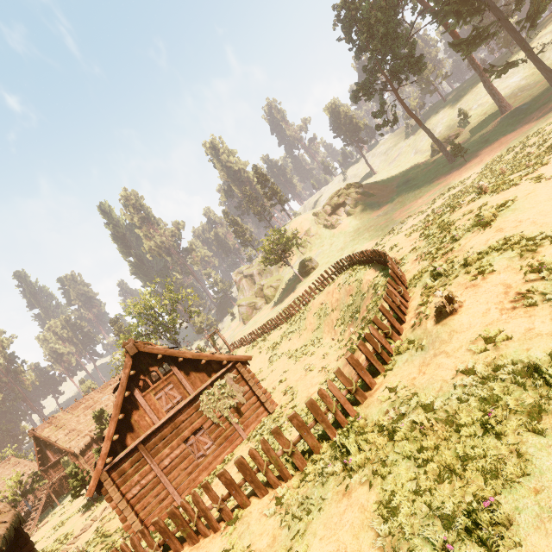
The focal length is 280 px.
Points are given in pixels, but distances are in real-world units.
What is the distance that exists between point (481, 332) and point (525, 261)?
279 cm

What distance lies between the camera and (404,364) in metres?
8.32

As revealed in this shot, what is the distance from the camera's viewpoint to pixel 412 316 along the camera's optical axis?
10.0 m

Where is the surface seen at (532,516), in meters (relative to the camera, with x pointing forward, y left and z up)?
(3.64, -3.38, -3.17)

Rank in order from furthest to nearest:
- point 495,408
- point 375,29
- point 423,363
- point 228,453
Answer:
point 375,29 → point 228,453 → point 423,363 → point 495,408

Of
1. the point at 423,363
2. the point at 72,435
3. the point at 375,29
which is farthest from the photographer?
the point at 375,29

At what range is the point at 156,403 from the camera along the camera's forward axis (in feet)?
47.2

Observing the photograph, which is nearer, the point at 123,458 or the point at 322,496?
the point at 322,496

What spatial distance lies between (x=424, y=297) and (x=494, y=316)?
3.21 meters

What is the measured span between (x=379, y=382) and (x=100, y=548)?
1658 centimetres

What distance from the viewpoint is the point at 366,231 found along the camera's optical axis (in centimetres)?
4409

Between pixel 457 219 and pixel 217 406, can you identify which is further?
pixel 217 406

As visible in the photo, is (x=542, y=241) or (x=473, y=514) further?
(x=542, y=241)

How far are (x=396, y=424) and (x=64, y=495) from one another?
41199 mm

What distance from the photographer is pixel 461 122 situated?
56688 millimetres

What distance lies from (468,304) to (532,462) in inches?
184

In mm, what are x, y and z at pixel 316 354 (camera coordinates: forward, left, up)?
(19578, -2906, -5598)

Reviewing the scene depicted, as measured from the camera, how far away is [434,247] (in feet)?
43.1

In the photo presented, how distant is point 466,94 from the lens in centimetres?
6344

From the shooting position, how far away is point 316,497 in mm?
6211

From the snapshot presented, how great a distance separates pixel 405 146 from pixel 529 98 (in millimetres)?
37015

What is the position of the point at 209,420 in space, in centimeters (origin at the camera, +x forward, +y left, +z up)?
(1470, 356, -769)

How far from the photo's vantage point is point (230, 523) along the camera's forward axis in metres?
7.46
